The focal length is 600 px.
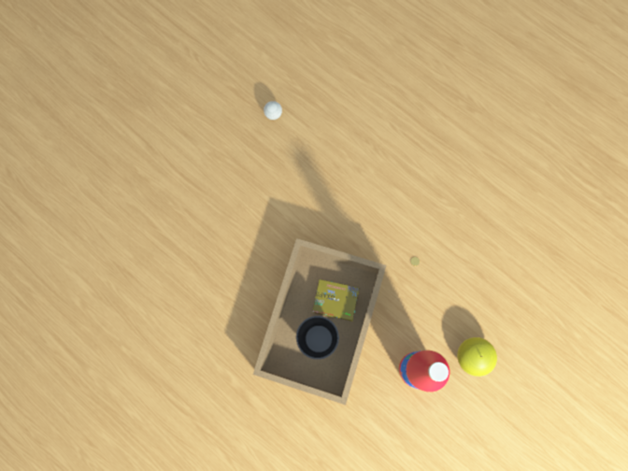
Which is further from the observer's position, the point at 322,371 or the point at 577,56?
the point at 577,56

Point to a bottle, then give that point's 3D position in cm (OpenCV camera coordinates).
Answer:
(424, 370), at (19.4, 23.8, 106.3)

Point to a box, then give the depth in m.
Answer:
(335, 300), 1.308 m

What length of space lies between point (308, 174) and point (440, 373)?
58.7 centimetres

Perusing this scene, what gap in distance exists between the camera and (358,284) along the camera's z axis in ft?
4.399

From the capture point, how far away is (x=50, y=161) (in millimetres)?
1437

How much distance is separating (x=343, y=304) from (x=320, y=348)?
10.9cm

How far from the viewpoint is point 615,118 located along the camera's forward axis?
1.398 meters

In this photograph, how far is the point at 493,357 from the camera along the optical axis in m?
1.237

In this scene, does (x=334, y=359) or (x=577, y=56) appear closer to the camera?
(x=334, y=359)

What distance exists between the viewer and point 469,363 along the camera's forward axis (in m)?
1.234

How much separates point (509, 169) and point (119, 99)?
3.103 feet

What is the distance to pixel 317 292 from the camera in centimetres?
131.4

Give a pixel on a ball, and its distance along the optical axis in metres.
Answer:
[273, 110], 1.395 metres

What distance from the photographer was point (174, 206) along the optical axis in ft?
4.593

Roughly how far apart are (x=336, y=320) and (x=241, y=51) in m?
0.694

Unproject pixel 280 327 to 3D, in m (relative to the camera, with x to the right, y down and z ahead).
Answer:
(-0.074, 0.204, 1.328)

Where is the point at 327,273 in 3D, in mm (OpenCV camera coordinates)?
(30, 85, 1349)

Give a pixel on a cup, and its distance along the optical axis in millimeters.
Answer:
(317, 337), 1316 millimeters

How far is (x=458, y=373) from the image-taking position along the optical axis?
129.6cm

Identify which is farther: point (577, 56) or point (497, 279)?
point (577, 56)
